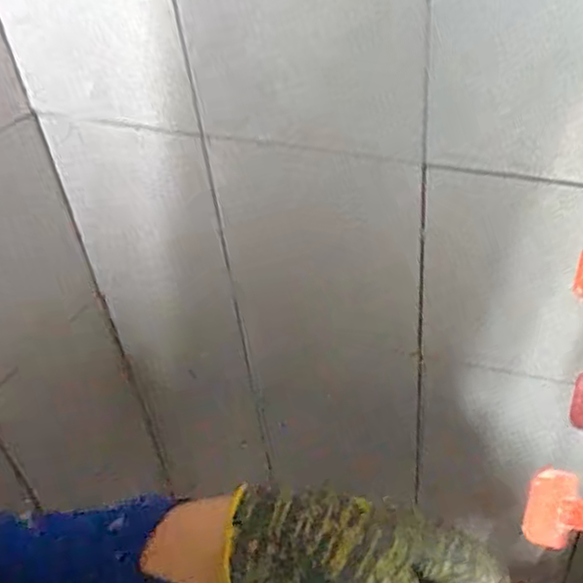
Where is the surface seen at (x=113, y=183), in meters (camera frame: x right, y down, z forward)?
(-0.116, -0.070, 0.504)

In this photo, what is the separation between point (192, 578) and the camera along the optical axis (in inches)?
13.83

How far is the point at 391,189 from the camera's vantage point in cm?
42.4

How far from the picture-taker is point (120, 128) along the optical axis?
48.7 centimetres

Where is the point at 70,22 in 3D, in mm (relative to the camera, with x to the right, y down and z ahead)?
(-136, -171, 498)

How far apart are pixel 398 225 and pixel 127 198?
19.6 cm

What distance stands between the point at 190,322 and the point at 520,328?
25.4cm

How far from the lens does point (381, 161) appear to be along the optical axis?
0.42m

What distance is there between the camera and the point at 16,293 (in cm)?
50.5

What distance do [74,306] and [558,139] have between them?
35.9cm

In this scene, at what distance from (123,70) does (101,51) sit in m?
0.02

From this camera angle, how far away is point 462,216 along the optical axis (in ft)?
1.36

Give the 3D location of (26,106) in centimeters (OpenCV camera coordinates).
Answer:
(-16.9, -11.8, 50.9)

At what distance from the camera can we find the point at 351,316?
497mm

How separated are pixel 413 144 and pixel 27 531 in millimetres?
307

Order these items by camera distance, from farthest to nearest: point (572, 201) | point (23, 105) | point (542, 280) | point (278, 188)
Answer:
1. point (23, 105)
2. point (278, 188)
3. point (542, 280)
4. point (572, 201)

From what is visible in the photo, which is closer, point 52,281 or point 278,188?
point 278,188

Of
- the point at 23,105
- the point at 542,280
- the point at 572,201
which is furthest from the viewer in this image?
the point at 23,105

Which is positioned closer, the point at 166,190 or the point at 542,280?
the point at 542,280

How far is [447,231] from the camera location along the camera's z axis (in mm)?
425

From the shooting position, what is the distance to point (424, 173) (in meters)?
0.41

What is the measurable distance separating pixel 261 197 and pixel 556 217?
0.20 meters
